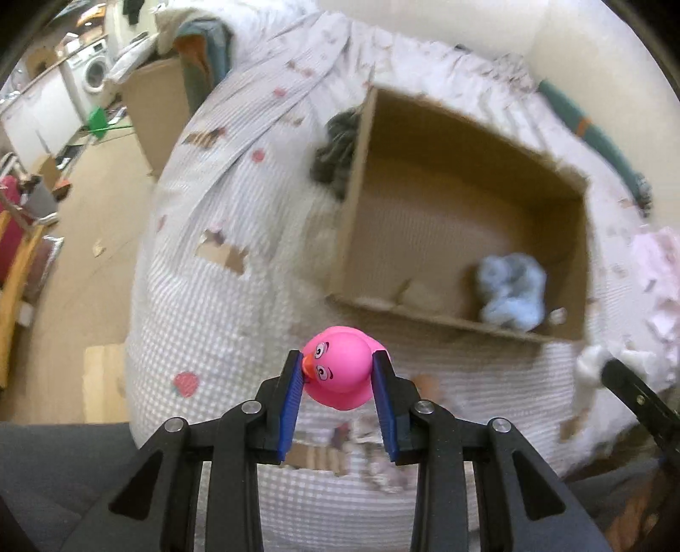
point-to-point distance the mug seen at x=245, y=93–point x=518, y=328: not in view
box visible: yes
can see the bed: yes
